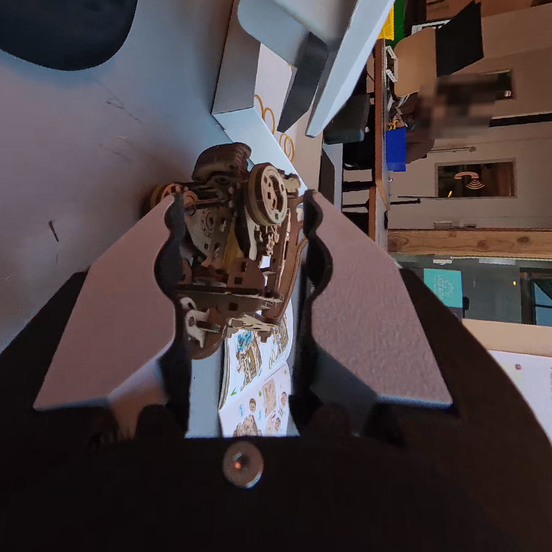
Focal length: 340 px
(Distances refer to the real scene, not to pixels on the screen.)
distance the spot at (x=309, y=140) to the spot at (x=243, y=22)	21.4 cm.
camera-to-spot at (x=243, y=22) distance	17.4 cm.
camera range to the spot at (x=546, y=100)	398.6 cm.
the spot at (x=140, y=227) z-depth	10.5 cm.
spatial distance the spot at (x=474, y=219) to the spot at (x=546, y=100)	157.0 cm.
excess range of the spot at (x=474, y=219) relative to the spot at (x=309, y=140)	390.7 cm.
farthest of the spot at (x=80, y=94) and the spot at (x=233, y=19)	The spot at (x=233, y=19).
